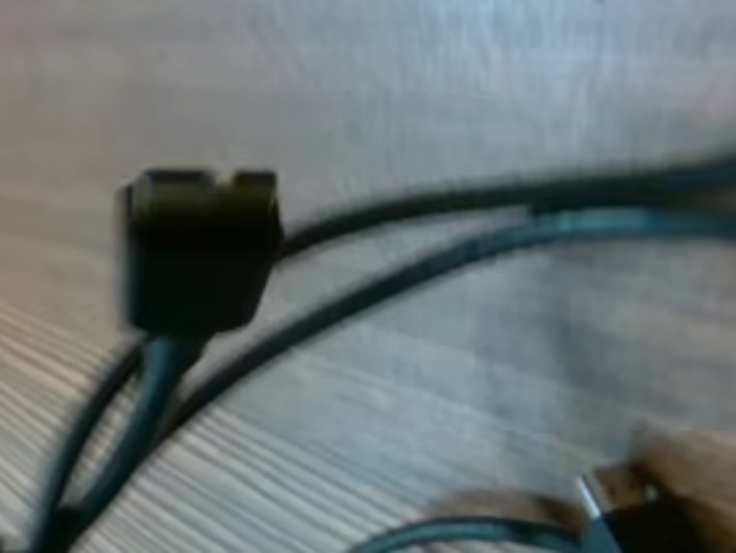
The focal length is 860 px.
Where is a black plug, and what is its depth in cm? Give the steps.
Position in the image: (205, 229)
Edge pixels: (128, 255), (275, 255)
Size in the image = 275 − 128 = 147 px
Physical size ≈ 1.8 cm
Distance from the camera = focal length × physical size / size in the image = 860 × 1.8 / 147 = 10.5 cm
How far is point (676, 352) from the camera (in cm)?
15.5
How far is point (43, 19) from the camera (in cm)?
26.4
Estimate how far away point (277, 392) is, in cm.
24.2
